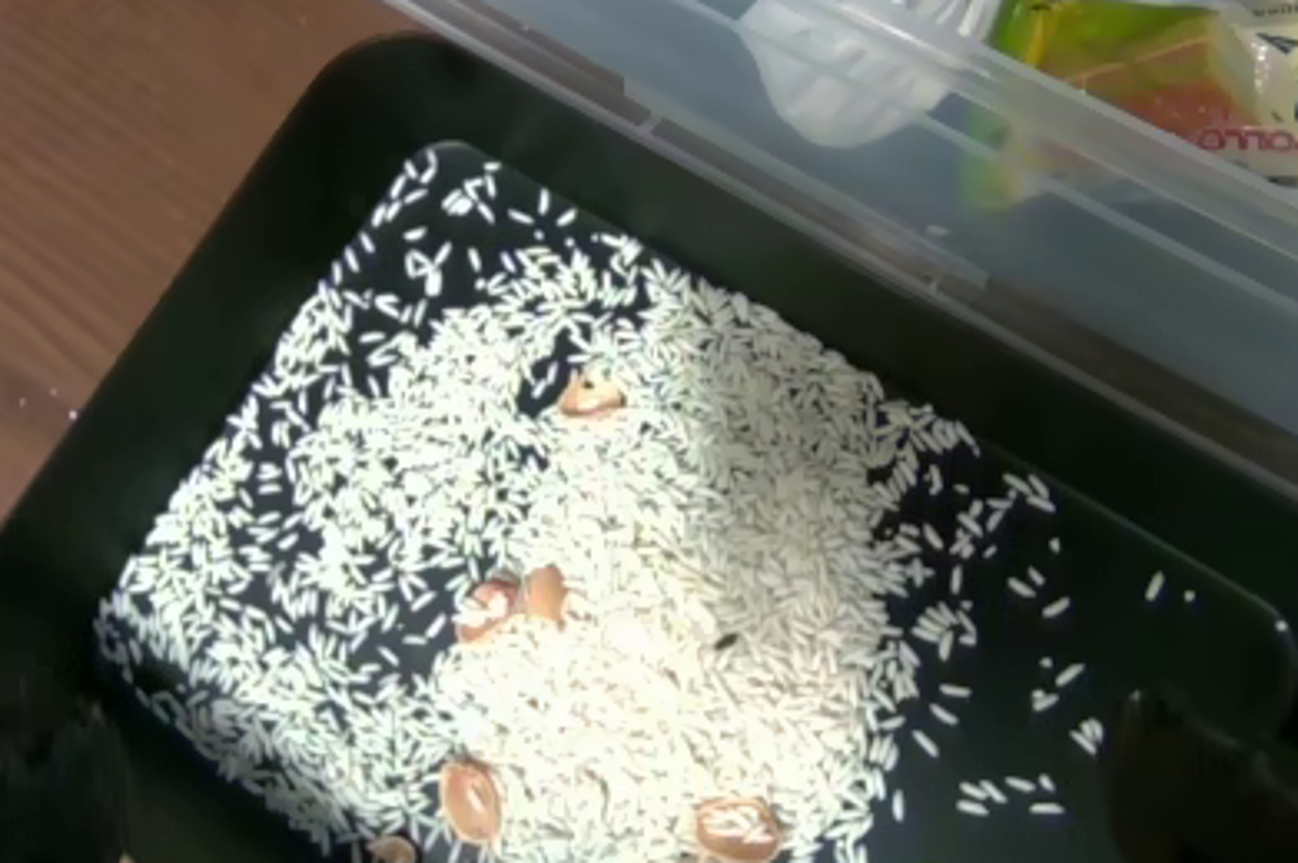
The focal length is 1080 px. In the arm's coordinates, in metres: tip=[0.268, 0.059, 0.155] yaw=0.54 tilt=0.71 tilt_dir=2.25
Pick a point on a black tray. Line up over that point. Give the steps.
Black tray: at (403, 97)
Spot straight below the gripper: (678, 686)
Error right in the image ≈ -0.068 m
Error up in the image ≈ 0.142 m
Image right, in the arm's axes = (cos(yaw), sin(yaw)) = (cos(0.54), sin(0.54)) = (0.858, 0.514)
Image up, in the arm's axes = (-sin(yaw), cos(yaw)) = (-0.514, 0.858)
Move = error right · image right + error up · image up = -0.068 · (0.858, 0.514) + 0.142 · (-0.514, 0.858) = (-0.131, 0.087) m
Target = tip + move = (0.268, 0.059) + (-0.131, 0.087) = (0.137, 0.146) m
Distance to move = √((-0.131)² + 0.087²) = 0.157 m
Already lined up (within 0.02 m)? 0.157 ≥ 0.02, so no
